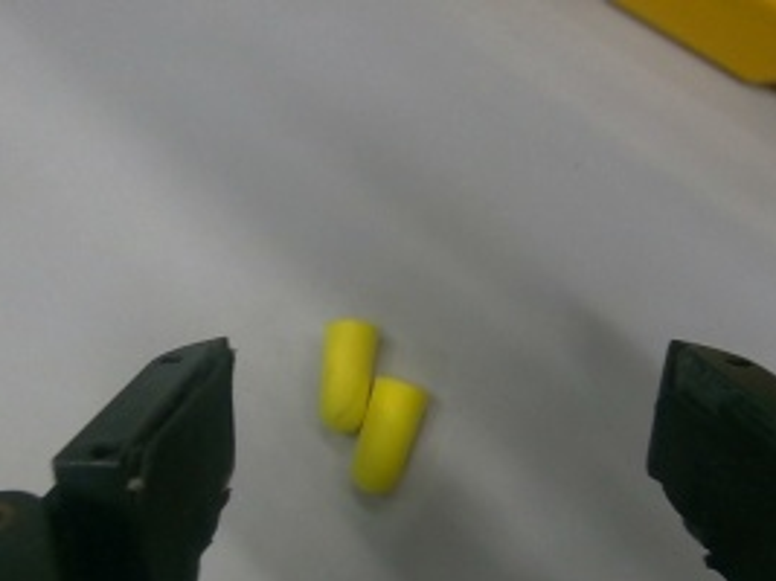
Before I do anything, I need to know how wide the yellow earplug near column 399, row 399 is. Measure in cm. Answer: 1.1
